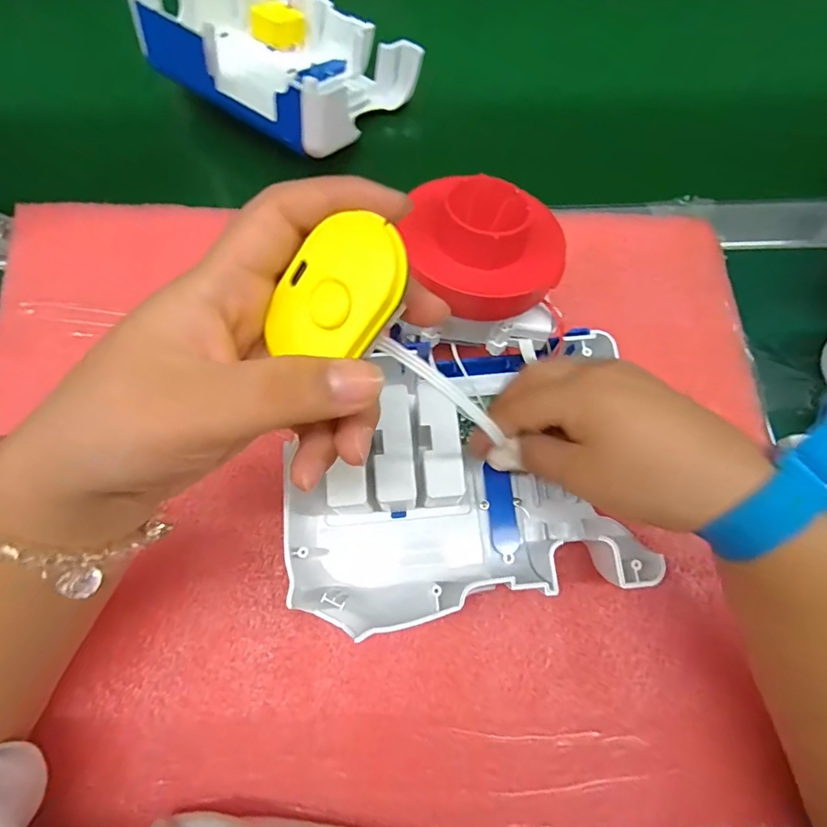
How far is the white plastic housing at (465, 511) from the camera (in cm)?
25.7
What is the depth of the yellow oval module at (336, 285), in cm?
14.2
